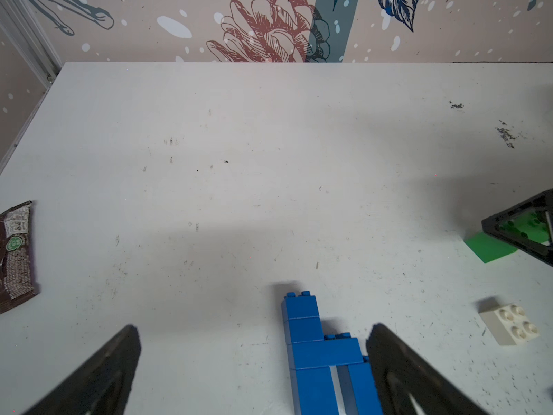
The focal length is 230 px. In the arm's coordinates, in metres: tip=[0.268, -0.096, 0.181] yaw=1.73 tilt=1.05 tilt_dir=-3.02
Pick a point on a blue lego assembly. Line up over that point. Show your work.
Blue lego assembly: pixel (317, 352)
Spot straight below the gripper: (242, 353)
Offset right in the image ≈ 0.069 m
Offset up in the image ≈ -0.001 m
Image right, in the arm's axes = (cos(yaw), sin(yaw)) = (cos(1.73), sin(1.73)) = (-0.159, 0.987)
Image up, in the arm's axes = (-sin(yaw), cos(yaw)) = (-0.987, -0.159)
Move = offset right × image right + offset up × image up = 0.069 × (-0.159, 0.987) + (-0.001) × (-0.987, -0.159) = (-0.010, 0.068) m
New position = tip + move = (0.268, -0.096) + (-0.010, 0.068) = (0.258, -0.028) m
Length of the move = √((-0.010)² + 0.068²) = 0.069 m
Lined up before the move (within 0.02 m)? 0.069 ≥ 0.02, so no
